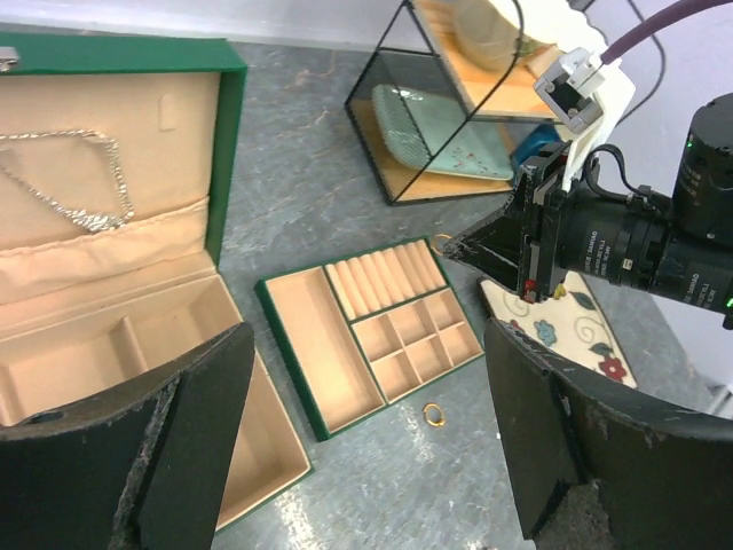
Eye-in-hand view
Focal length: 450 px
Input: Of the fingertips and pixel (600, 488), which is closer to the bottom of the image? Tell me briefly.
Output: Pixel (600, 488) is closer to the bottom edge than the fingertips.
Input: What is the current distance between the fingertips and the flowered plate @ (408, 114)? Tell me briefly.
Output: Around 40.9 cm, I'd say.
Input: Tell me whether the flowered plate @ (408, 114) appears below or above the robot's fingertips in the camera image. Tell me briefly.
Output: The flowered plate @ (408, 114) appears above the robot's fingertips in the camera image.
